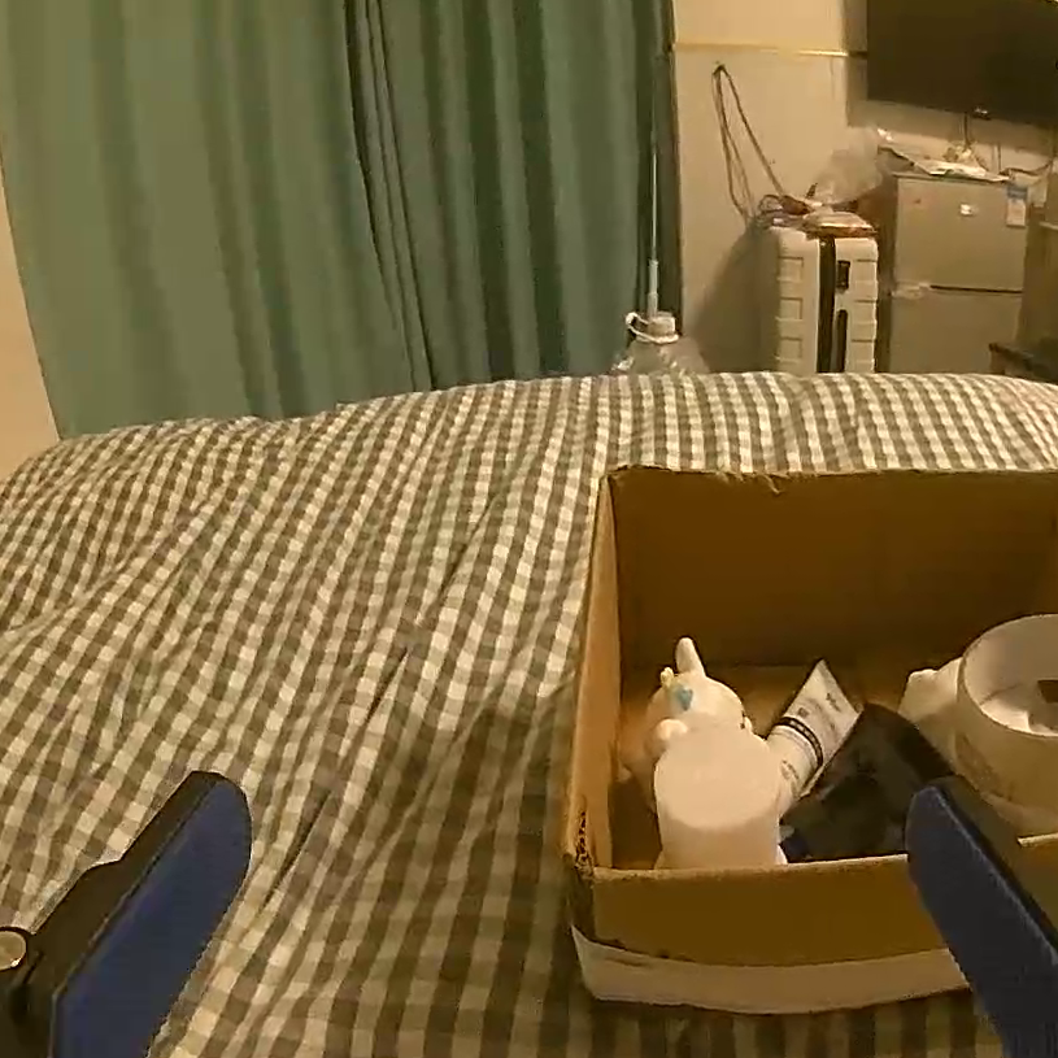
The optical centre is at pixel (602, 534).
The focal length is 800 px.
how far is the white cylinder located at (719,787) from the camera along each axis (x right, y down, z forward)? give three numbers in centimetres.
(3.4, 5.7, 18.6)
